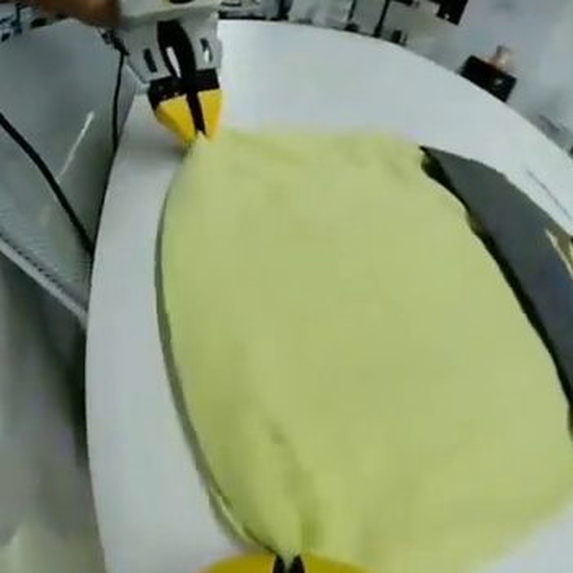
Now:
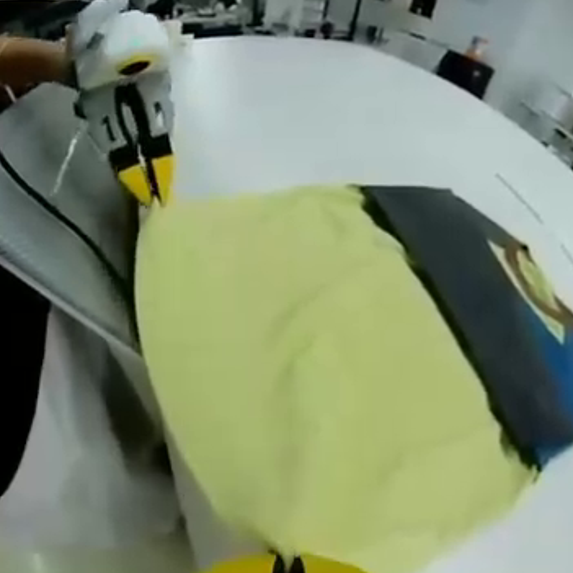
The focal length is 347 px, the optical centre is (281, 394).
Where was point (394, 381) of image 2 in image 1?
[424, 367]
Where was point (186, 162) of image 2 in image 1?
hidden
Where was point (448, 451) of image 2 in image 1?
[491, 470]
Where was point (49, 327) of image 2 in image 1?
out of view
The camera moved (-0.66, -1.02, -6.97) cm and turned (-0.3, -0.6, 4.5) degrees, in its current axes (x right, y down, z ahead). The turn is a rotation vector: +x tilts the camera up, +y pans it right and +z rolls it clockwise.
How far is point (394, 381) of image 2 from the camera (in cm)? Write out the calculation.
Same point in image 1: (424, 367)
Lens distortion: too large to triangulate
Depth ≈ 22.7 cm
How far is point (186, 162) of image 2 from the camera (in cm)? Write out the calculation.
Same point in image 1: hidden, so can't triangulate
Depth ≈ 33.1 cm
